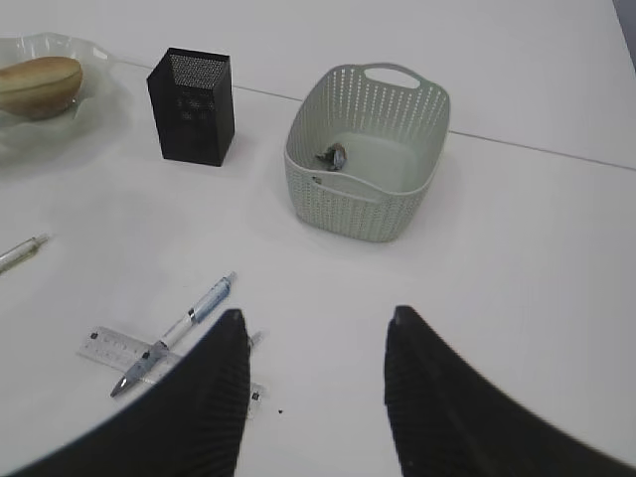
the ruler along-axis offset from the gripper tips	0.24 meters
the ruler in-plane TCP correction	left: 0.17 meters and down: 0.20 meters
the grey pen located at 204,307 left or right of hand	left
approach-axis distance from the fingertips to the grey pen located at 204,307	0.28 meters
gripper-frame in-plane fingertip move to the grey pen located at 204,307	left: 0.10 meters and down: 0.19 meters
